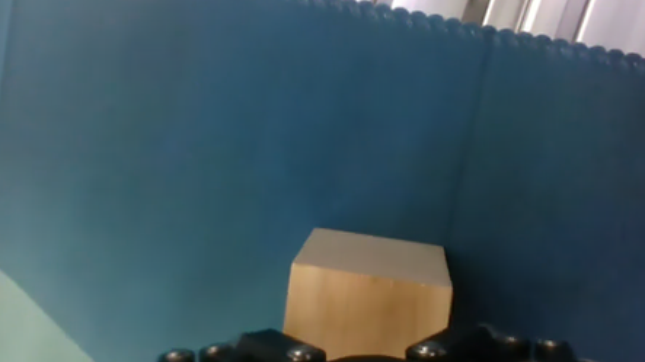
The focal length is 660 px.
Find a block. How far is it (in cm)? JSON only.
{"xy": [370, 290], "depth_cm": 24.0}
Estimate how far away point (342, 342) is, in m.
0.243
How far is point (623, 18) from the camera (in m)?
0.284
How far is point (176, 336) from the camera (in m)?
0.307
